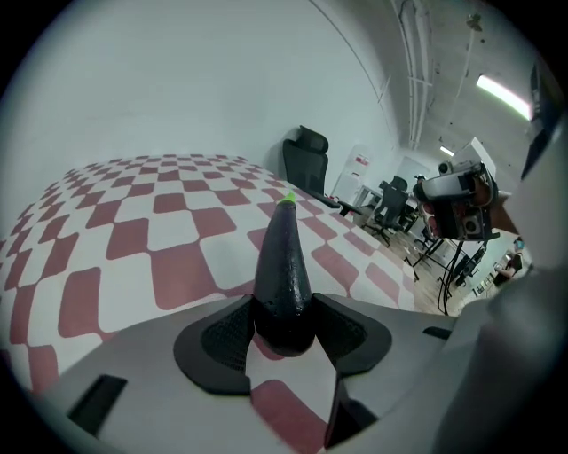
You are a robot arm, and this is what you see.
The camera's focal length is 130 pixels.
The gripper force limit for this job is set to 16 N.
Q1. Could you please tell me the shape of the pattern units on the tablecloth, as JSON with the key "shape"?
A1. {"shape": "square"}

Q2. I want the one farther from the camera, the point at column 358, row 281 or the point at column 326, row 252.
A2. The point at column 326, row 252

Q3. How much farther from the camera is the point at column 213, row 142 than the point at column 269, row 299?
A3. 21.2 in

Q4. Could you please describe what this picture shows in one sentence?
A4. A gripper holds a dark, eggplant-like object with a green tip above a red and white checkered surface, with office chairs and another piece of equipment in the room beyond.

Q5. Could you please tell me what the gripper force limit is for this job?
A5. It is 16 N.

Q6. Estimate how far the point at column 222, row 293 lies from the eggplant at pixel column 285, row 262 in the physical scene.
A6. 3.3 in

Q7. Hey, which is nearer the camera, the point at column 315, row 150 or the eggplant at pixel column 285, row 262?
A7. The eggplant at pixel column 285, row 262

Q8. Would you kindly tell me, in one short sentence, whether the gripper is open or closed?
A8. The gripper is closed around an object.

